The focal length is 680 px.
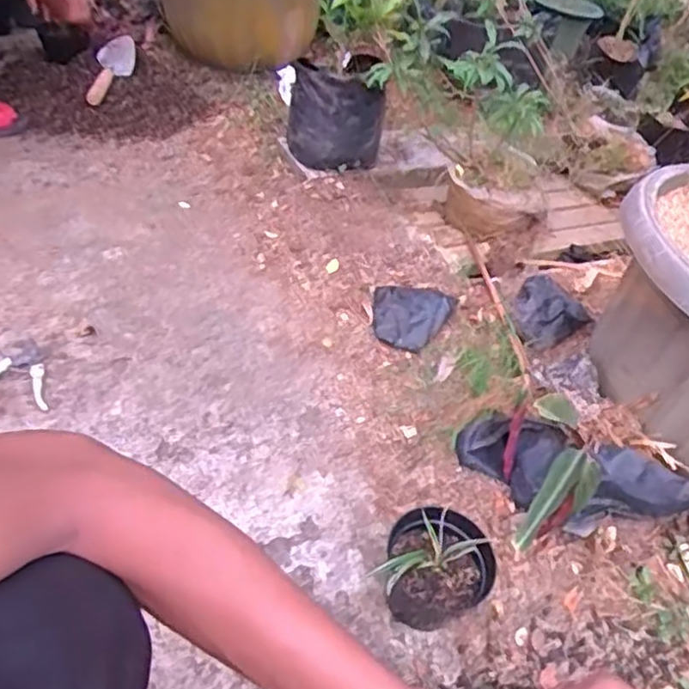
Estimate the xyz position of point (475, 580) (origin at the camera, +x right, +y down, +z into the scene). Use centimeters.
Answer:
(15.6, 28.1, 81.1)

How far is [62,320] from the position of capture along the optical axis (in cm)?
116.0

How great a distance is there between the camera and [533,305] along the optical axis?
1205mm

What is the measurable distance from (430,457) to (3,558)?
0.770 m

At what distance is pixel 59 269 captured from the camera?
1.266 m

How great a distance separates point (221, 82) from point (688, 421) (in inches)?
65.97

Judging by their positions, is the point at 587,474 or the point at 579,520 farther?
the point at 579,520

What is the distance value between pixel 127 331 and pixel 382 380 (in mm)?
445

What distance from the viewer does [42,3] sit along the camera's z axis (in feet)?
4.980

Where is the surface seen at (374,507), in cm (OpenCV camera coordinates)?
(4.2, 22.8, 95.5)

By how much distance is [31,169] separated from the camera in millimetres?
1548

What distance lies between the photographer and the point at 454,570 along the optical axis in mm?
815

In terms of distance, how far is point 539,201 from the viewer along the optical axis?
61.29 inches

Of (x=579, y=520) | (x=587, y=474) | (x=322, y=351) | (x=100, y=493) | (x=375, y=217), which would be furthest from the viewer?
(x=375, y=217)

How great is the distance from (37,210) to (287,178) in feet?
1.819

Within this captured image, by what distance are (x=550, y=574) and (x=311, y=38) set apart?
1911 millimetres

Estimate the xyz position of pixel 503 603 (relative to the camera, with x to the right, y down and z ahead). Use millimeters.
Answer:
(203, 329, 864)

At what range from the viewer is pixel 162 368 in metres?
1.102

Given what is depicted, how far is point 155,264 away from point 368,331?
0.437 m

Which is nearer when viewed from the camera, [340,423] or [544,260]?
[340,423]

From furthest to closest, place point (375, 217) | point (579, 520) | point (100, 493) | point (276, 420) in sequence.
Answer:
point (375, 217)
point (276, 420)
point (579, 520)
point (100, 493)

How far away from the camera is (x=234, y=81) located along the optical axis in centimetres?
204.6

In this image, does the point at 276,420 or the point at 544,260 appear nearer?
the point at 276,420
